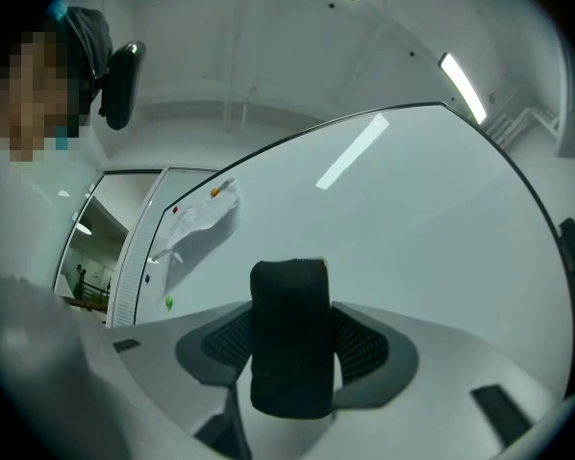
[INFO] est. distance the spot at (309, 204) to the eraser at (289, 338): 194 millimetres
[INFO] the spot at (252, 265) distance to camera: 231 millimetres
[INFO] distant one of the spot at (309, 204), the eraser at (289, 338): the spot at (309, 204)
